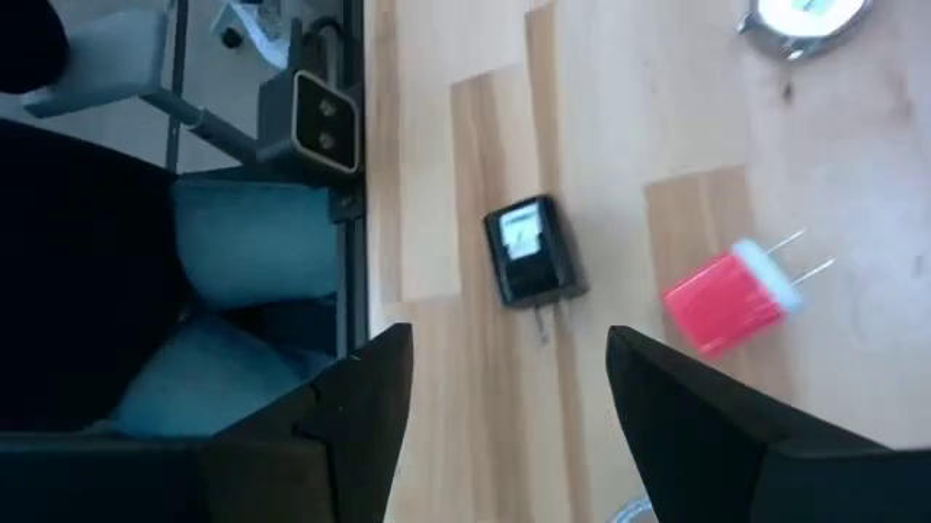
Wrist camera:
**Question:** Which direction, left or right, do you sweep the red plug adapter to get it farther from the gripper, as the camera sees it?
**Answer:** right

**Question:** In a left-to-right mirrored copy of this picture, which half holds the red plug adapter: left or right?
**Answer:** left

